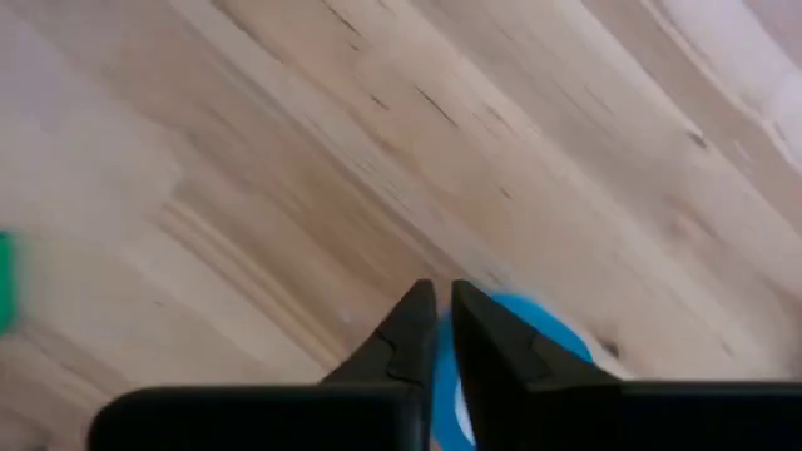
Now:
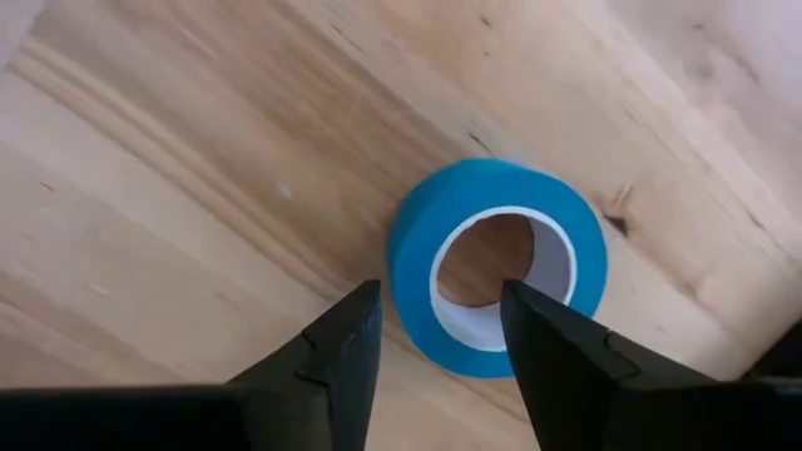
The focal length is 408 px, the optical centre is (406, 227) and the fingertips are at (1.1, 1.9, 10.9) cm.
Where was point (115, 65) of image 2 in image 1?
[228, 218]
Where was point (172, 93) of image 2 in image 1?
[266, 240]
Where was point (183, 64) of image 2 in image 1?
[278, 220]
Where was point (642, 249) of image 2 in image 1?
[631, 369]
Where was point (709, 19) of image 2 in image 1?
[675, 193]
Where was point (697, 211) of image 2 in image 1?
[676, 339]
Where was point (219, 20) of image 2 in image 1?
[308, 190]
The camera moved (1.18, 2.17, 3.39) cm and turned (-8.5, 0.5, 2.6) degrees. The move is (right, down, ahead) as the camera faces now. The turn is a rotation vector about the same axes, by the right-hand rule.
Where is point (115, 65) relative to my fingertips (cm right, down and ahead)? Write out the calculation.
In image 1: (228, 218)
Lens distortion: small
Corrected for the turn = (228, 218) rotated by (8.5, -0.5, -2.6) degrees = (220, 165)
Disparity in x = 220 − 115 = 105 px
Pixels from centre = 220 − 406 = -186 px
Depth = (focal length × move right − pixels from centre × move ahead) ÷ disparity = (408 × 1.18 − (-186) × 3.39) ÷ 105 = (481.44 − (-630.54)) ÷ 105 = 1111.98 ÷ 105 = 10.6 cm
Right of the camera ≈ -7.7 cm
Down from the camera ≈ -4.3 cm
From the fingertips = (right, down, depth) − fingertips = (-7.7, -4.3, 10.6) − (1.1, 1.9, 10.9) = (-8.8, -6.2, -0.3) cm
Between the fingers? no
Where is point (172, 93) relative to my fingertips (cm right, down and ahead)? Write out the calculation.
In image 1: (266, 240)
Lens distortion: small
Corrected for the turn = (266, 240) rotated by (8.5, -0.5, -2.6) degrees = (261, 186)
Disparity in y = 186 − 93 = 93 px
Pixels from centre = 186 − 227 = -41 px
Depth = (focal length × move down − pixels from centre × move ahead) ÷ disparity = (408 × 2.17 − (-41) × 3.39) ÷ 93 = (885.36 − (-138.99)) ÷ 93 = 1024.35 ÷ 93 = 11.0 cm
Right of the camera = (x − centre x) × depth ÷ focal length = (172 − 406) × 11.0 ÷ 408 = -6.3 cm
Down from the camera = (y − centre y) × depth ÷ focal length = (93 − 227) × 11.0 ÷ 408 = -3.6 cm
From the fingertips = (right, down, depth) − fingertips = (-6.3, -3.6, 11.0) − (1.1, 1.9, 10.9) = (-7.4, -5.5, 0.1) cm
Between the fingers? no
